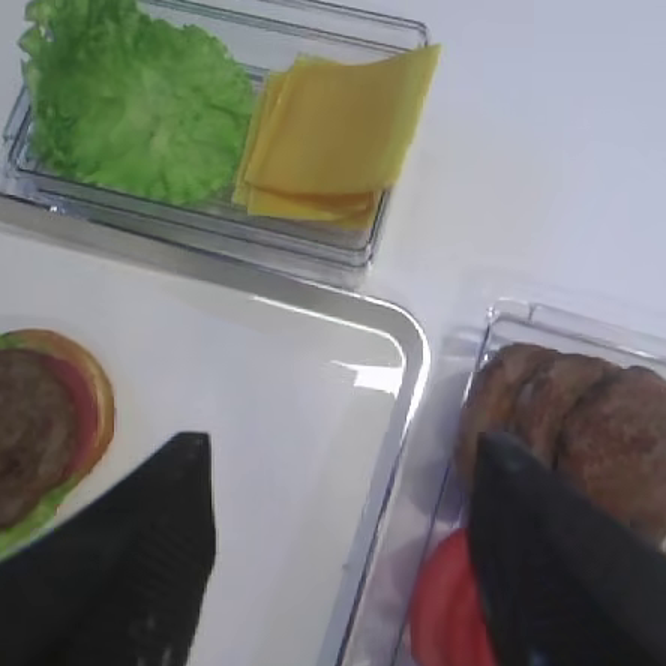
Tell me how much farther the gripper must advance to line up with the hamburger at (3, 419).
Approx. 22 cm.
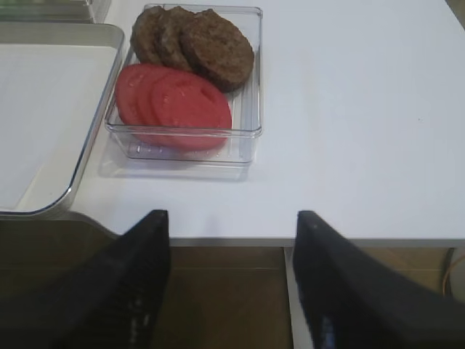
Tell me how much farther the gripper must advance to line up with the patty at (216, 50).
Approx. 27 cm.
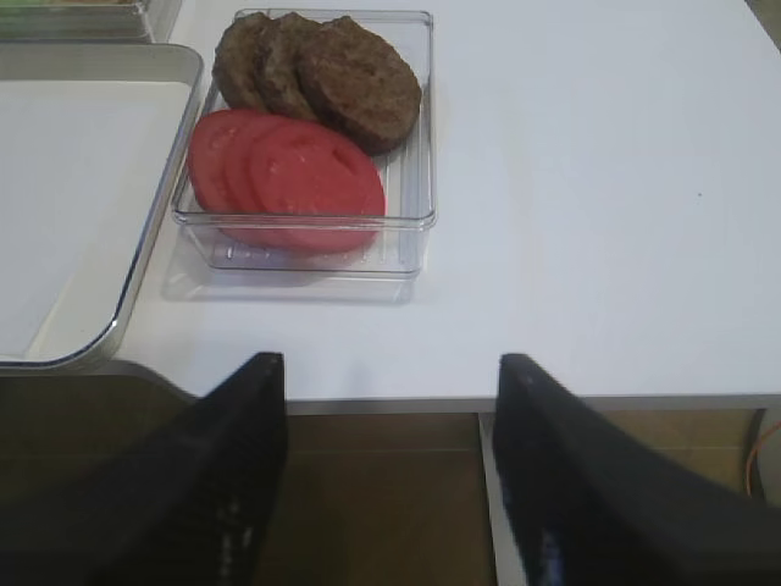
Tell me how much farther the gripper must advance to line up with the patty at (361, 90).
Approx. 26 cm.
